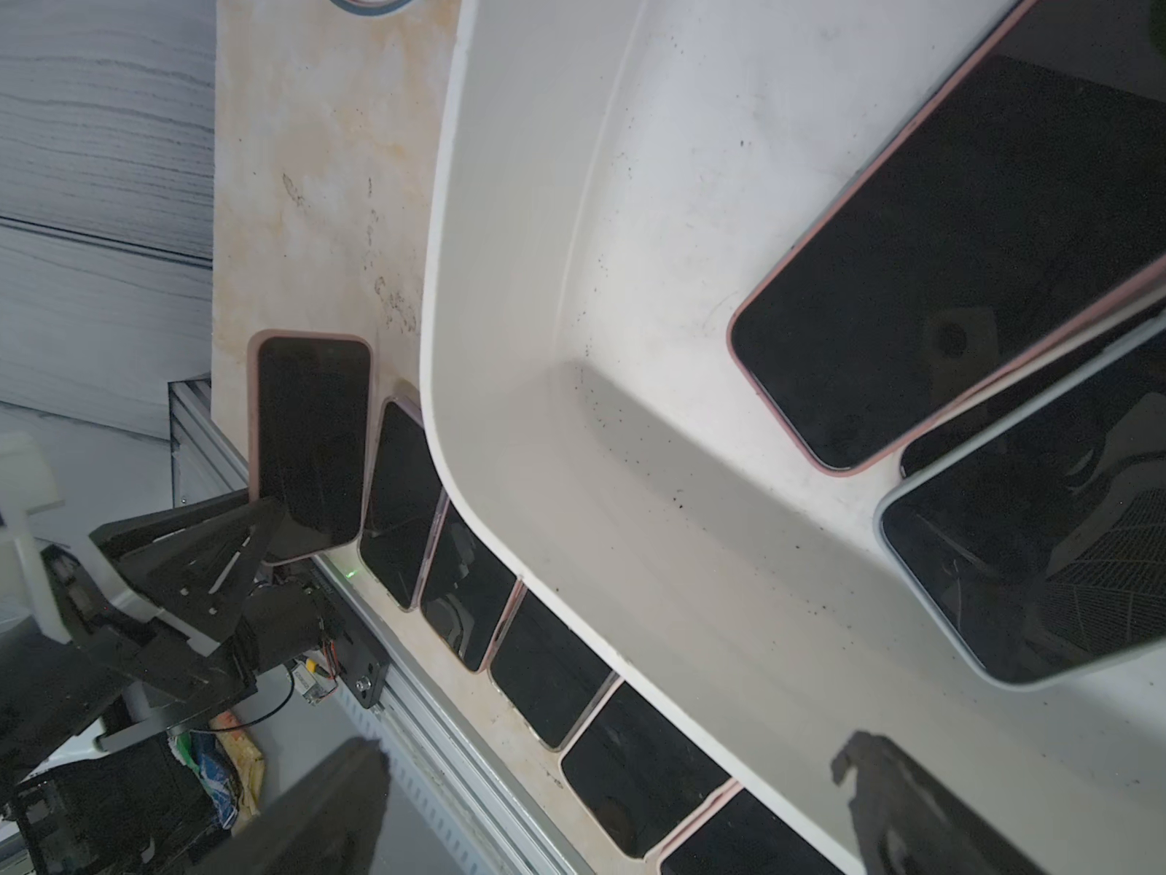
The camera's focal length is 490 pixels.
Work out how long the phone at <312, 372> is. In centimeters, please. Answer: Approximately 13.9 cm.
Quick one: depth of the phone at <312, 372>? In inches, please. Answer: Somewhere near 11.8 in.
